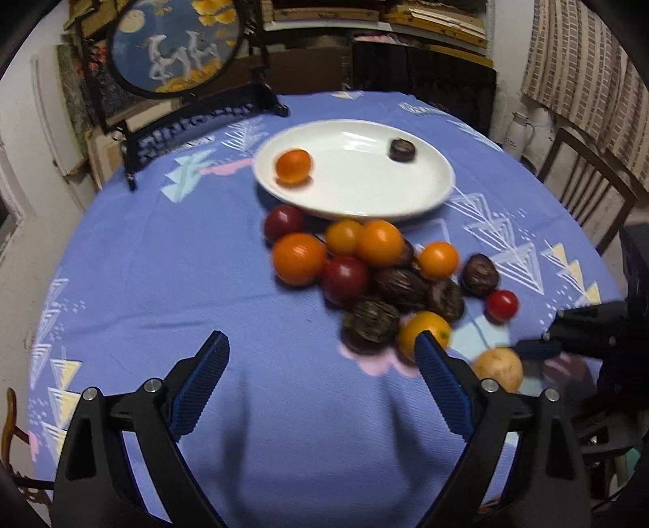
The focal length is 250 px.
Estimate the distance between the camera and the white oval ceramic plate near x=365, y=190. [cm]

approx. 28.5 cm

Tell me which of the small bright red tomato-like fruit near x=502, y=305 and the surface at x=266, y=415 sits nearer to the lens.

the surface at x=266, y=415

Camera distance of the surface at x=148, y=374? [cm]

approx. 15.7 cm

So how far is the pale yellow-tan round fruit near x=497, y=368 from the white oval ceramic plate near x=365, y=190? [cm]

approx. 23.5 cm

Where along the depth axis is the pale yellow-tan round fruit near x=497, y=368, counting from the camera? [cm]

approx. 12.2 cm

